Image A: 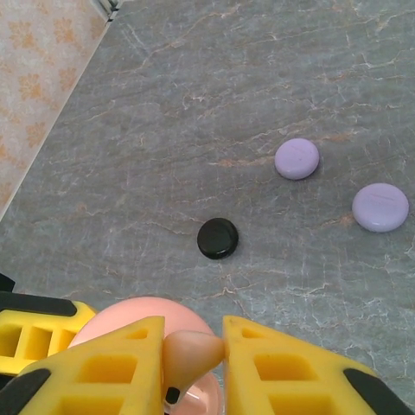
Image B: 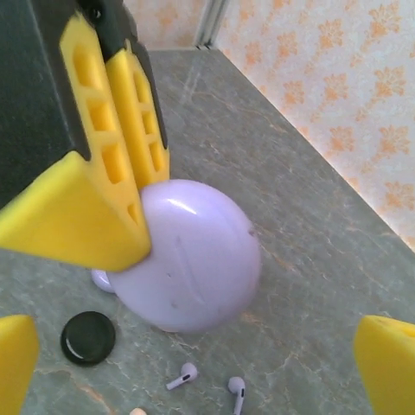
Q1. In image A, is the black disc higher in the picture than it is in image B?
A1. yes

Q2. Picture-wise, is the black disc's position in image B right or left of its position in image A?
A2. left

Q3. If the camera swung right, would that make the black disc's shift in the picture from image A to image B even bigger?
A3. yes

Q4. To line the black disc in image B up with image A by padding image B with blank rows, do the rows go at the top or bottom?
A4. bottom

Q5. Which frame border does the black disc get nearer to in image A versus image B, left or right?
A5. right

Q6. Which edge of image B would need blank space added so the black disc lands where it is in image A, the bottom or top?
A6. bottom

